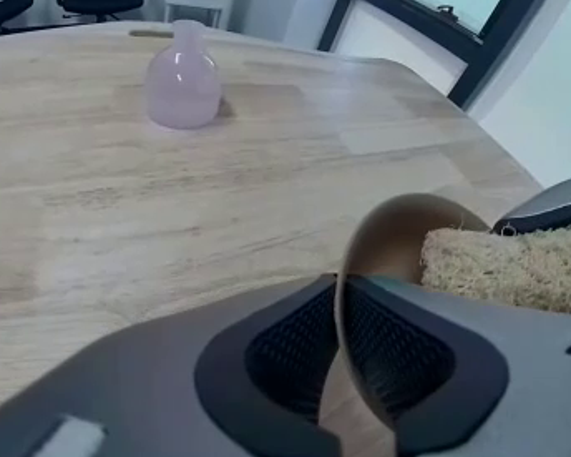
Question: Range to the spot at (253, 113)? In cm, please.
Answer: About 27.3 cm

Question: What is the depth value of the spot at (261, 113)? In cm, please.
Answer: About 27.7 cm

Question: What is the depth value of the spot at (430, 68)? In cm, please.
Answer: About 79.0 cm

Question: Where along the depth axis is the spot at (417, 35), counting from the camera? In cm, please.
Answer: About 77.5 cm

